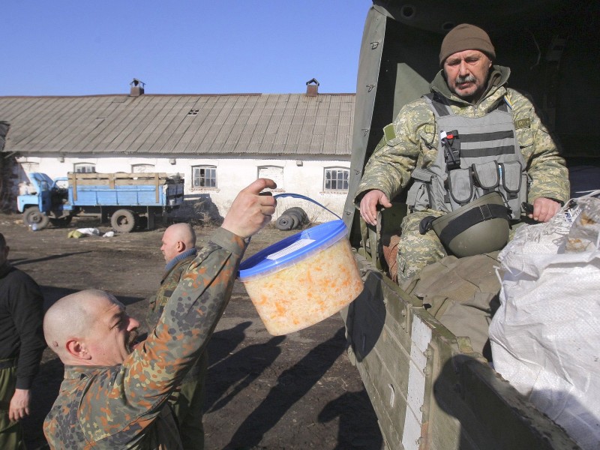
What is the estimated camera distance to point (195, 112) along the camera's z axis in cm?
2247

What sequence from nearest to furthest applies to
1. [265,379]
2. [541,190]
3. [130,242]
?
[541,190], [265,379], [130,242]

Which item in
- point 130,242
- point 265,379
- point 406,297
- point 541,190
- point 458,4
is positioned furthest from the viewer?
point 130,242

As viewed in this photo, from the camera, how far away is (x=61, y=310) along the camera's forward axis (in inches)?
61.1

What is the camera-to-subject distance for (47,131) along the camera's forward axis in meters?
21.4

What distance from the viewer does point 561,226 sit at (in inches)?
52.1

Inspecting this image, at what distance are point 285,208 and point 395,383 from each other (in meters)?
17.2

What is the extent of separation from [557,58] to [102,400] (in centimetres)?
353

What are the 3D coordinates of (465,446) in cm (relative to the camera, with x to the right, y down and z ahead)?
(42, 56, 124)

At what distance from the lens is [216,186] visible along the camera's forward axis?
64.1 feet

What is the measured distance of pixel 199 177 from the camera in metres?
19.8

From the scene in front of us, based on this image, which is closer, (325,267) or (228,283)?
(228,283)

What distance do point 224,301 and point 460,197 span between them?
163cm

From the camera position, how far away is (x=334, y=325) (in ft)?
21.6

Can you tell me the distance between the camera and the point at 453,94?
2.64 metres

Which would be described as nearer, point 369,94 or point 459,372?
point 459,372

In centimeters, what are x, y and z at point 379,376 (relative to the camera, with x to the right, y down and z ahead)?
(36, 69, 224)

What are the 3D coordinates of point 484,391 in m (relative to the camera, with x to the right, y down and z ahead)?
(0.43, 0.38, 1.13)

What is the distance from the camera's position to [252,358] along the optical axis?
5.33 m

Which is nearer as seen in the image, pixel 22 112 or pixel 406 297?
pixel 406 297

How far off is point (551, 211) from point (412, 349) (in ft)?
3.52

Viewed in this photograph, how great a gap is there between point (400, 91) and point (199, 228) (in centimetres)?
1447

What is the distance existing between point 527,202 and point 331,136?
17.2 meters
